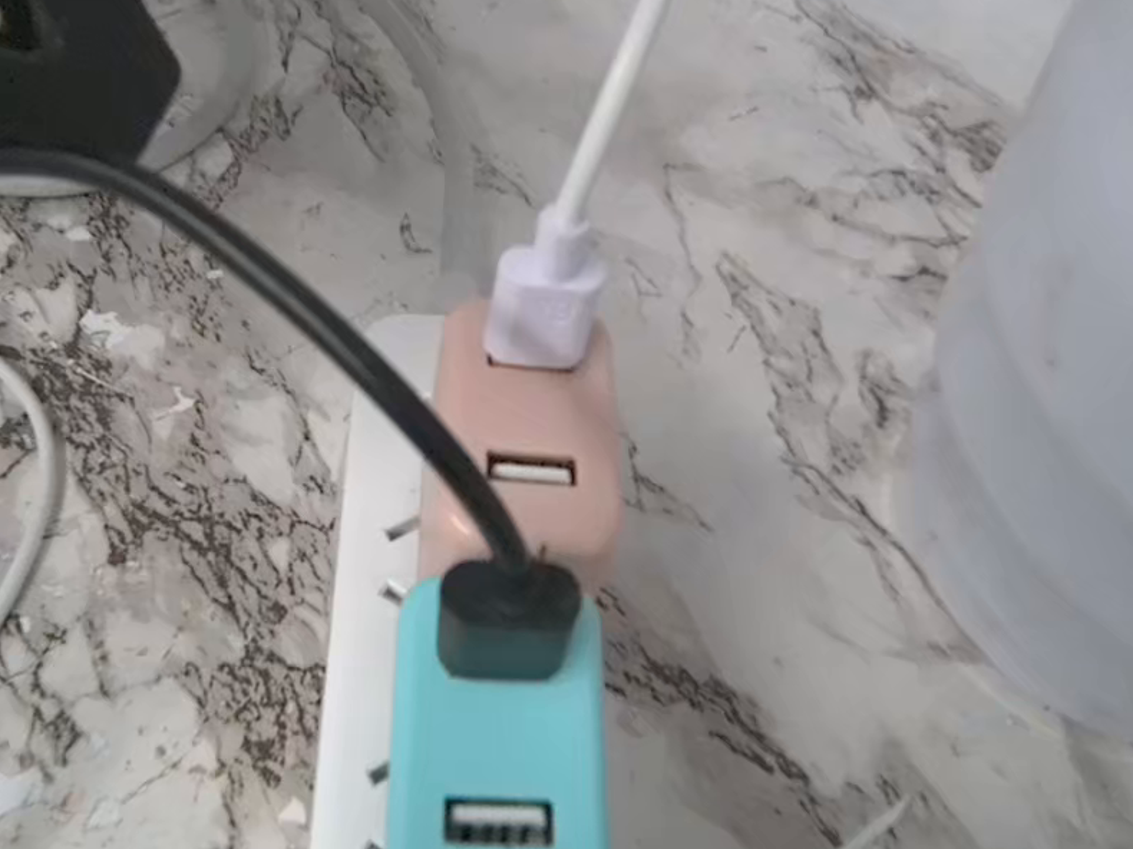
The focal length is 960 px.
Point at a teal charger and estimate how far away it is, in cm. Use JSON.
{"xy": [495, 785], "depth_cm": 10.9}
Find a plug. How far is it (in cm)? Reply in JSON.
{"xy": [534, 420], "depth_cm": 13.2}
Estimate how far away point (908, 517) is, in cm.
20.4
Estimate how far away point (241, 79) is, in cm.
26.9
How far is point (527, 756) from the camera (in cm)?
11.0
